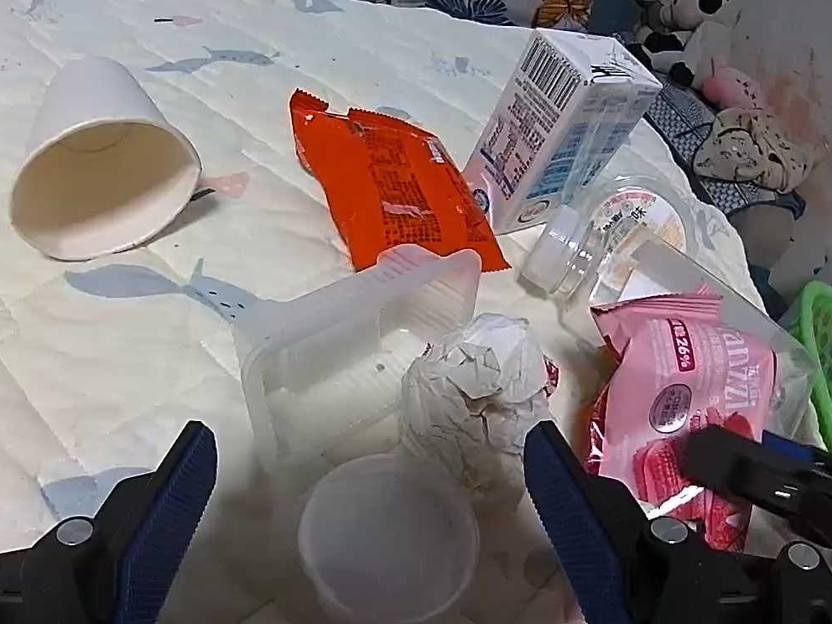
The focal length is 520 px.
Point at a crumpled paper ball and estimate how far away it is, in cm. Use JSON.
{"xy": [475, 387], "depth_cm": 14.1}
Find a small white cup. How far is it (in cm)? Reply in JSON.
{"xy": [387, 543], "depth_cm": 12.9}
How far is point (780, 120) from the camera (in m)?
0.884
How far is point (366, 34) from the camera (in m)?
0.392
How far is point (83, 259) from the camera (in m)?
0.191
